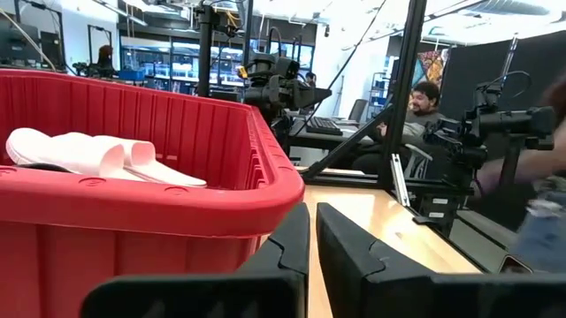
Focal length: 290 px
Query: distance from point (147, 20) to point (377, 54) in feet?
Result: 14ft
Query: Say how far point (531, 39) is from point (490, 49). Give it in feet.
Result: 1ft
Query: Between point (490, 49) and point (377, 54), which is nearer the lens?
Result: point (490, 49)
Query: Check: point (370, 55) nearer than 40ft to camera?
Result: yes
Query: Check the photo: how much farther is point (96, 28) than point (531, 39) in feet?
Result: 8ft
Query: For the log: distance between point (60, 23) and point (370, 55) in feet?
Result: 17ft
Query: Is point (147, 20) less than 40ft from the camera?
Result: yes
